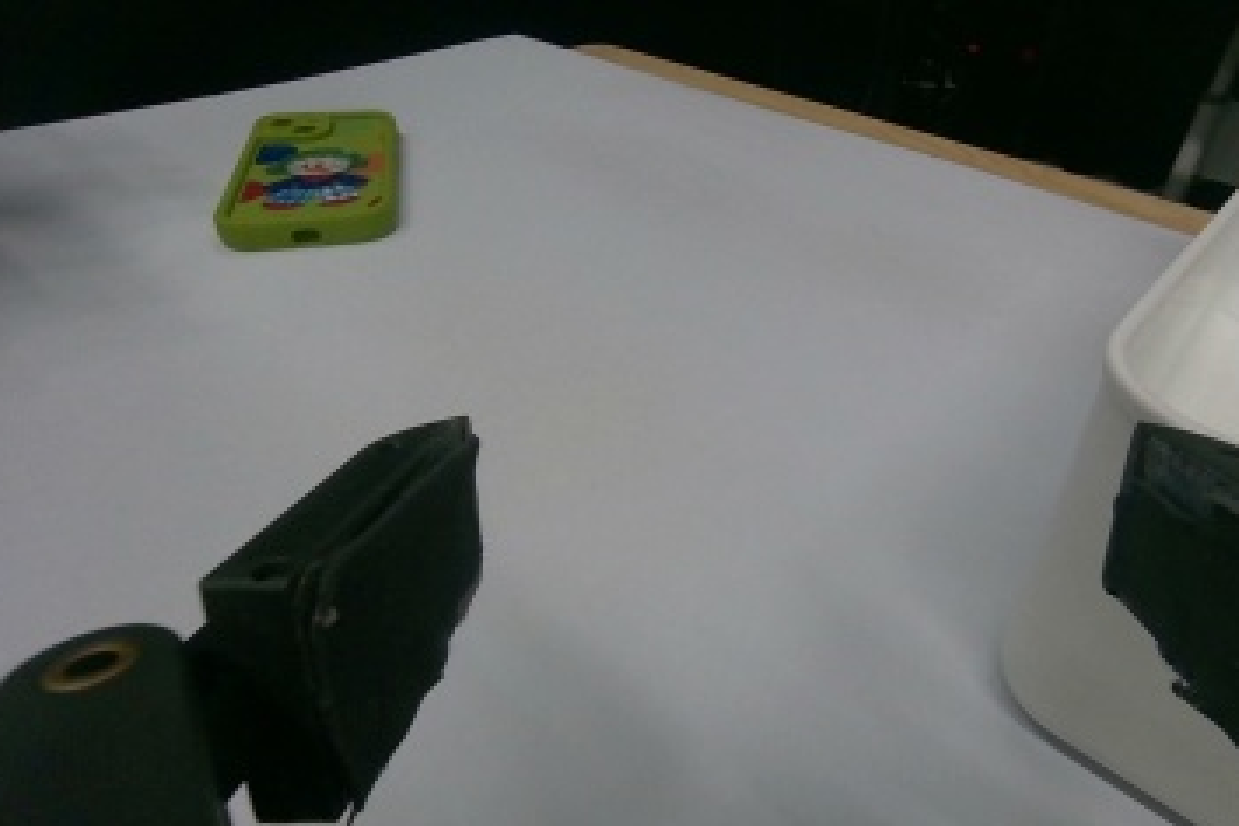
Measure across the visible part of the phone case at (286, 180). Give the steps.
True size ≈ 7.8 cm
Edge pixels: (227, 183), (395, 177)
Apparent size = √((395 − 227)² + (183 − 177)²) = 168 px
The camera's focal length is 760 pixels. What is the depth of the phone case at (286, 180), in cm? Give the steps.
Depth = focal length × true size ÷ apparent size = 760 × 7.8 ÷ 168 = 35.3 cm
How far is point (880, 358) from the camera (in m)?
0.295
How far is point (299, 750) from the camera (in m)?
0.062
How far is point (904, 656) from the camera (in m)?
0.195
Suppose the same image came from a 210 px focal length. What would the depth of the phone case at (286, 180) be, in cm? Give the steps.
Depth = focal length × true size ÷ apparent size = 210 × 7.8 ÷ 168 = 9.8 cm
